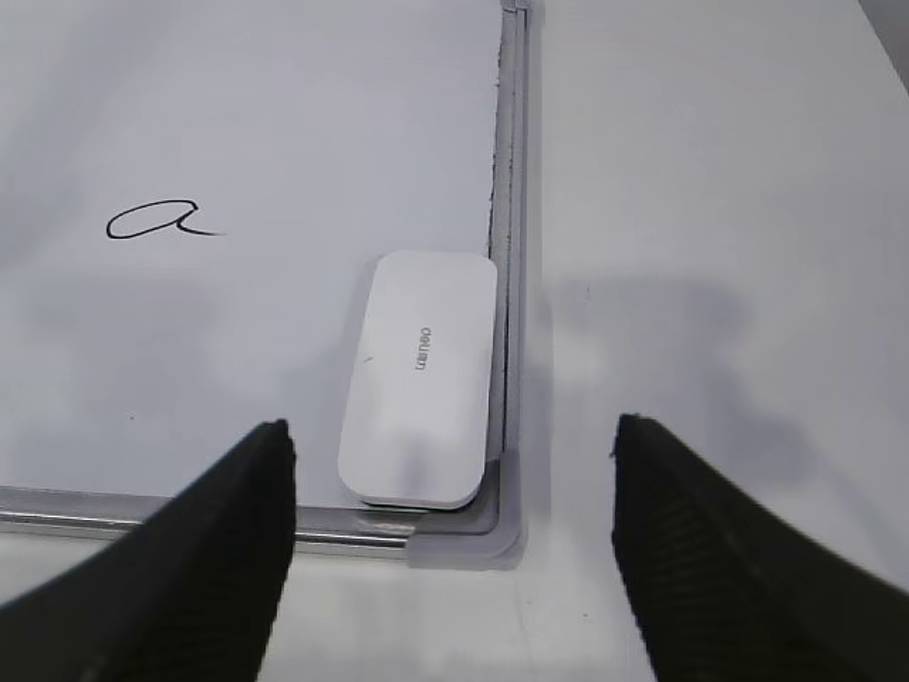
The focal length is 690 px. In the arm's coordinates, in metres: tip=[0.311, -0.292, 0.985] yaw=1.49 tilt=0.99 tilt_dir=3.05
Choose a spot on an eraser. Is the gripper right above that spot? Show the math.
Eraser: at (422, 375)
Spot straight below the gripper: (433, 636)
Offset right in the image ~ -0.006 m
Offset up in the image ~ 0.101 m
Image right, in the arm's axes = (cos(yaw), sin(yaw)) = (cos(1.49), sin(1.49)) = (0.081, 0.997)
Image up, in the arm's axes = (-sin(yaw), cos(yaw)) = (-0.997, 0.081)
Move = offset right * image right + offset up * image up = -0.006 * (0.081, 0.997) + 0.101 * (-0.997, 0.081) = (-0.101, 0.002) m
Target = tip + move = (0.311, -0.292) + (-0.101, 0.002) = (0.210, -0.290) m
Length of the move = sqrt((-0.101)**2 + 0.002**2) = 0.101 m
Lined up (within 0.02 m)? 0.101 >= 0.02, so no
